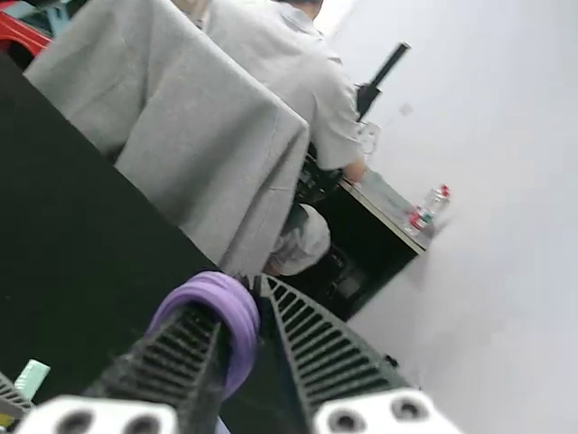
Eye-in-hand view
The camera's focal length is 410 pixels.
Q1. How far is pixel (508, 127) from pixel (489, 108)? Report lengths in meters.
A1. Around 0.120 meters.

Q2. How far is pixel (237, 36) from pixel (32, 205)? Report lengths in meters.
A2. Around 0.533 meters.

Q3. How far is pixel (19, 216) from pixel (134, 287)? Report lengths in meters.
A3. Around 0.143 meters.

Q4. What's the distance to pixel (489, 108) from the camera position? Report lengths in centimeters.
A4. 159.7 centimeters, roughly.

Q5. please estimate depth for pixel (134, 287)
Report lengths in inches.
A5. Roughly 18.3 inches.

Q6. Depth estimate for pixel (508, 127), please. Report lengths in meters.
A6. It's about 1.526 meters away.

